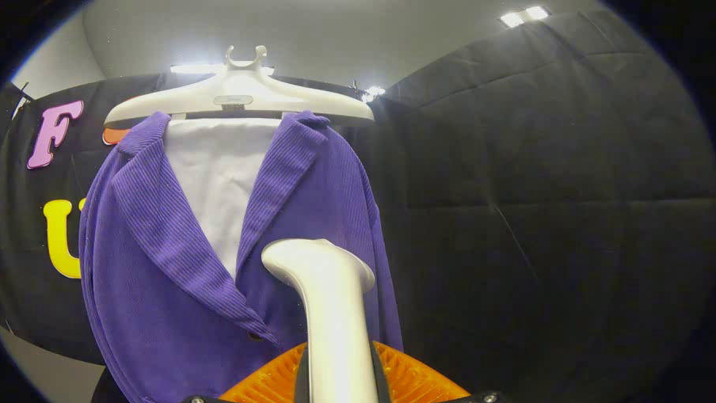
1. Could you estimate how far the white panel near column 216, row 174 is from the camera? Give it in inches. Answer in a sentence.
In this image, the depth of the white panel near column 216, row 174 is roughly 9.6 in.
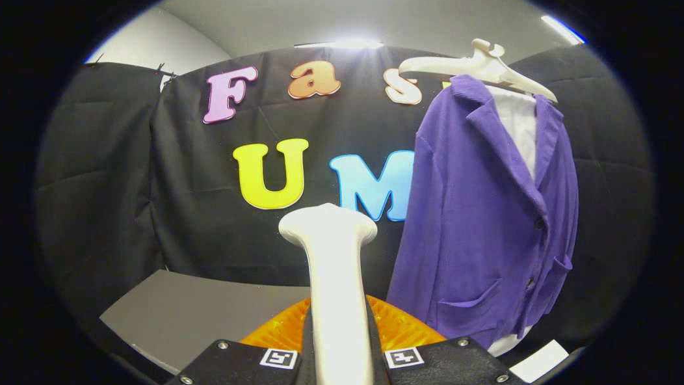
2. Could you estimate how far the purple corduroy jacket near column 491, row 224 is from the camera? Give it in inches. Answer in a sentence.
In this image, the depth of the purple corduroy jacket near column 491, row 224 is roughly 9.9 in.
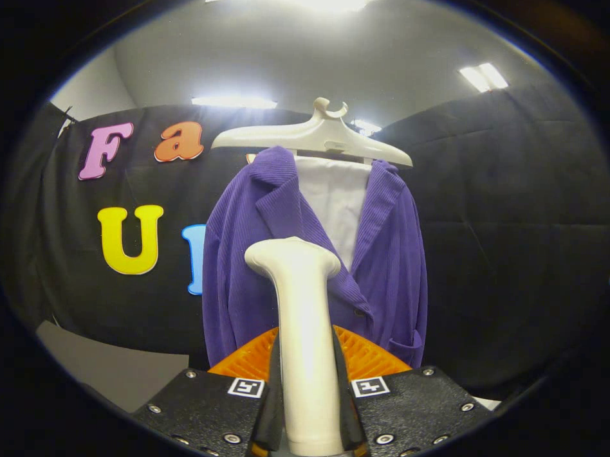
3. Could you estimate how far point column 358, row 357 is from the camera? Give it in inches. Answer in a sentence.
In this image, the depth of point column 358, row 357 is roughly 3.4 in.
